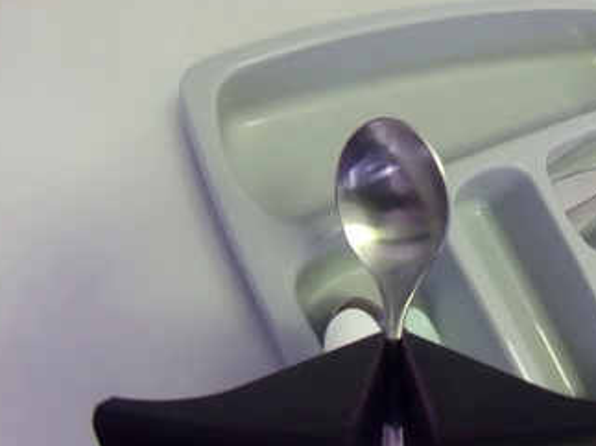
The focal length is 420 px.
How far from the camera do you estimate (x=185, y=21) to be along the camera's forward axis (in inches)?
8.50

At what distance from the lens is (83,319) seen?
15.4cm

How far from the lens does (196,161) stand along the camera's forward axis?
186mm

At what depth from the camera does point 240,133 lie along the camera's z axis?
0.189 m

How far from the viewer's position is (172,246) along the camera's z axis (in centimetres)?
17.0

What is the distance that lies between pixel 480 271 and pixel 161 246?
12.7cm

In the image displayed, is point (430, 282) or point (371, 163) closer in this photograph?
point (371, 163)

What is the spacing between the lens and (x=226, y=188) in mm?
149

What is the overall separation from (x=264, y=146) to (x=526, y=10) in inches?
6.67

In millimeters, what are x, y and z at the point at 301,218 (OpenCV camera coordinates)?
(2, -2, 181)

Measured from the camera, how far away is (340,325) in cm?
14.6

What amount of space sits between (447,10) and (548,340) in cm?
17.2

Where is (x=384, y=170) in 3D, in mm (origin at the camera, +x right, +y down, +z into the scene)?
(18, -11, 87)

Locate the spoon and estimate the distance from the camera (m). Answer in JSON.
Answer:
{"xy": [390, 216], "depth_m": 0.090}

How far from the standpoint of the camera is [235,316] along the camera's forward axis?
0.538ft

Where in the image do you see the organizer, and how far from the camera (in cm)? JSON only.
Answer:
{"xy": [259, 87], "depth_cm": 18.0}

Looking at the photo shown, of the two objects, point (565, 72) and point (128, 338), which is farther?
point (565, 72)

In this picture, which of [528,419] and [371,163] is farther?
[371,163]

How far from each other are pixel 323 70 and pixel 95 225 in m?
0.124
